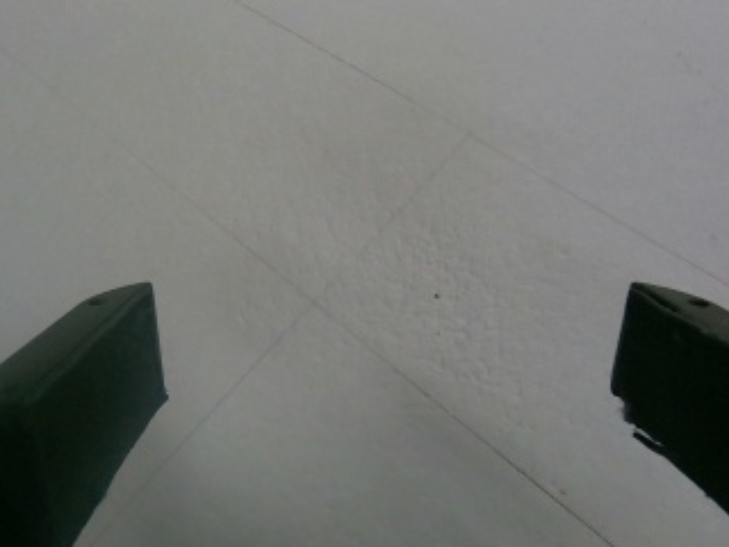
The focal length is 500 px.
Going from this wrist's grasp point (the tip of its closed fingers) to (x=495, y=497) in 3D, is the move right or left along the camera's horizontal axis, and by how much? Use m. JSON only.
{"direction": "right", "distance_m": 0.035}

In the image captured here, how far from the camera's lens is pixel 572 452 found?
0.152 m

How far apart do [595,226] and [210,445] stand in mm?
154

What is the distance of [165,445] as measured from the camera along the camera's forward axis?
15.6cm

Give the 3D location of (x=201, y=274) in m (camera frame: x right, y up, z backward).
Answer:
(-0.060, 0.000, -0.180)

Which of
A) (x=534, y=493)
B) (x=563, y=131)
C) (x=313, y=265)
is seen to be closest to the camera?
(x=534, y=493)

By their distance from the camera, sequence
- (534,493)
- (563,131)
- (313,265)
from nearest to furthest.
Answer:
1. (534,493)
2. (313,265)
3. (563,131)

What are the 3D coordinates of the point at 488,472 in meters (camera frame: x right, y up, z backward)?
(0.037, -0.060, -0.151)

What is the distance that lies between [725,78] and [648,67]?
30 mm

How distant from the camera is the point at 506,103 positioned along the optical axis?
20.8cm

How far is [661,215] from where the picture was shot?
0.185m

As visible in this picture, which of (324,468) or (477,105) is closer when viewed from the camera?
(324,468)

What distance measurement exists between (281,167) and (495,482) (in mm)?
137

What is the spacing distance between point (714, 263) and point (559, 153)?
6.6 centimetres

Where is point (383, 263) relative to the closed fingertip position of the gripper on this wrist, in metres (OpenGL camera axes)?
(0.003, 0.010, -0.067)

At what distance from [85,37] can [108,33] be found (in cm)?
1.1

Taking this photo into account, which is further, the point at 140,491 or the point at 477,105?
the point at 477,105

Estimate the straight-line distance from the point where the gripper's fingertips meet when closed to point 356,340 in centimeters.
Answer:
5.8

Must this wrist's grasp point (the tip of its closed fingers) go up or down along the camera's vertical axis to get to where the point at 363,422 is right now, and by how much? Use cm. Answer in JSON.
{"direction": "down", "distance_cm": 4.1}

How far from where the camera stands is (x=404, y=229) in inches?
7.30

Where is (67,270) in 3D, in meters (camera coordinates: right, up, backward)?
(-0.113, 0.001, -0.182)

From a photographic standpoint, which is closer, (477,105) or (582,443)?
(582,443)

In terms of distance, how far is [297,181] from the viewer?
0.195 m

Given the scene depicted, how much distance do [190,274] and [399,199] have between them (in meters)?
0.084

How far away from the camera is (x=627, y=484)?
14.8 centimetres

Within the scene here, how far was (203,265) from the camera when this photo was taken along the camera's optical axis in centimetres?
18.2

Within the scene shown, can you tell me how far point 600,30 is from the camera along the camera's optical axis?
22.3 cm
